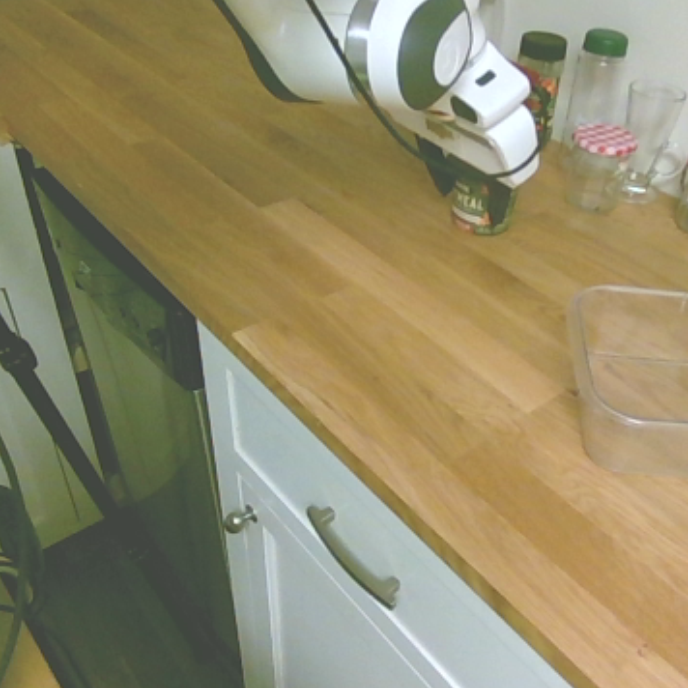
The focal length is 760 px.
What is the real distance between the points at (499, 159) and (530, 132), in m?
0.040
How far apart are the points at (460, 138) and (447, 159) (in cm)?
10.5
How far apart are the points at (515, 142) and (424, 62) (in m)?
0.154
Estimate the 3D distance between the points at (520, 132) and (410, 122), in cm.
16.1
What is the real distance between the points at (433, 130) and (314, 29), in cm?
22.0
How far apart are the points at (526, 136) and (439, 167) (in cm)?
17.1
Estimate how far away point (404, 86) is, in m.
0.589
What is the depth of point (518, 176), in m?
0.737
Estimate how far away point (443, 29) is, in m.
0.584
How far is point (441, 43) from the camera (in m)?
0.589
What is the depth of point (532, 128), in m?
0.719
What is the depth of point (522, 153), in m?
0.724
